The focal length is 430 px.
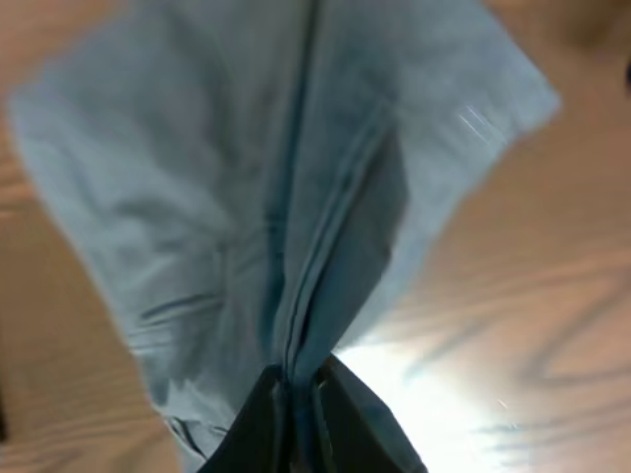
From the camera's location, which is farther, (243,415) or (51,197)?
(51,197)

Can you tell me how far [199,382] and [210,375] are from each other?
0.035ft

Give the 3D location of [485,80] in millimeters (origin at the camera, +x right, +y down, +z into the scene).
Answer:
(110, -101, 279)

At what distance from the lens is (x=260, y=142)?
0.290 meters

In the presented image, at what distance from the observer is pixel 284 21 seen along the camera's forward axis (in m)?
0.284

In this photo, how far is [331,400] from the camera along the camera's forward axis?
0.244ft

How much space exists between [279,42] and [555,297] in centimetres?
24.7

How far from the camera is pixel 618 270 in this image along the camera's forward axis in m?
0.277

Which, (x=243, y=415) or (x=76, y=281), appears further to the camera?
(x=76, y=281)

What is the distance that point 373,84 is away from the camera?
282mm

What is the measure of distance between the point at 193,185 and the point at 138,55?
9.9 centimetres

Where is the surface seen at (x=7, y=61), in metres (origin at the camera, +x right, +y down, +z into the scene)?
(-0.224, -0.127, 0.298)

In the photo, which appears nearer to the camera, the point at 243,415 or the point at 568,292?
the point at 243,415

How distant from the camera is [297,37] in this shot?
0.931ft

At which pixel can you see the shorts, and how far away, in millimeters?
[232, 184], 292 millimeters

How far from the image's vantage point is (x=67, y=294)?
30.1cm

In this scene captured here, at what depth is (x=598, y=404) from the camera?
28.1 cm

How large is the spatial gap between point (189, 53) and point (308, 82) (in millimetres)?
84
